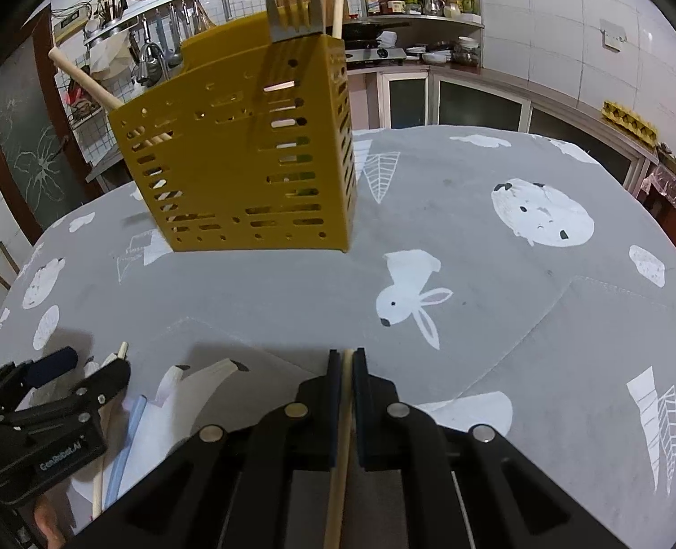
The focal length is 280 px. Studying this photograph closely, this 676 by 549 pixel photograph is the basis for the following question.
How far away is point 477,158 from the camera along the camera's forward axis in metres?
0.24

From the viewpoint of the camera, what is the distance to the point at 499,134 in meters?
0.29

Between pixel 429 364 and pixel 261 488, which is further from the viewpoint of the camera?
pixel 429 364

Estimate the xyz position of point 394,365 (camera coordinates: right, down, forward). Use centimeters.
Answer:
(2.6, 4.2, 12.2)

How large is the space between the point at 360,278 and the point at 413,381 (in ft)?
0.22

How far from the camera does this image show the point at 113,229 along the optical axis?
252mm

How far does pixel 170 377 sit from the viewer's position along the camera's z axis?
12.7 centimetres

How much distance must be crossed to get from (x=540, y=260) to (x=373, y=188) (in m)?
0.14

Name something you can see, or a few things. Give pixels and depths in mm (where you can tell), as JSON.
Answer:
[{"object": "light blue straw-like stick", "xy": [126, 443]}, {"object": "pale stick", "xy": [97, 488]}, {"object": "cabinet", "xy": [479, 102], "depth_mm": 941}]

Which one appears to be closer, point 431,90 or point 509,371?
point 509,371

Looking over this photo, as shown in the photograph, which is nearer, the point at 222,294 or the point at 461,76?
the point at 222,294

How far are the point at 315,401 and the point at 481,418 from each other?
75 millimetres

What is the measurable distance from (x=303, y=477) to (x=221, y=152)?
6.61 inches

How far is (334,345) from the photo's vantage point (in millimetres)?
133

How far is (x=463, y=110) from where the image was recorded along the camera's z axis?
1.05 meters

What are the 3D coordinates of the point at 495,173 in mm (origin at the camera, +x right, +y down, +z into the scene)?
(150, -99, 223)

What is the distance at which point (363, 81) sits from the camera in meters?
1.00

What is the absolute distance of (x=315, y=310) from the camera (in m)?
0.15
